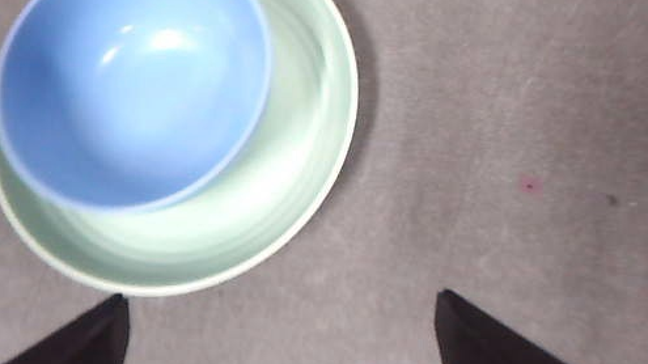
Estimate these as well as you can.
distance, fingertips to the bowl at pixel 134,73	10.0 inches
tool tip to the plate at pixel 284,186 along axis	7.1 inches
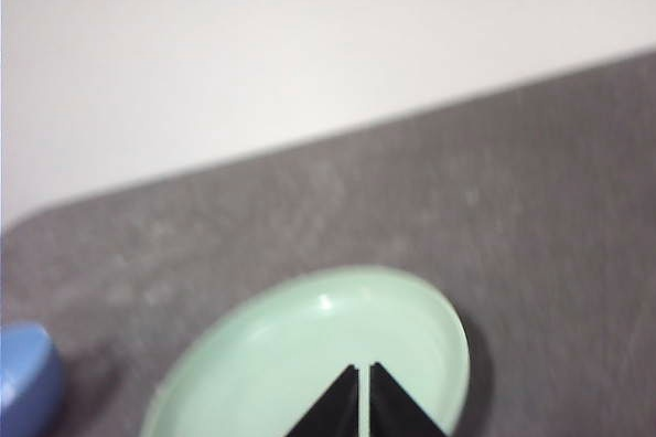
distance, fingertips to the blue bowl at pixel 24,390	12.3 inches
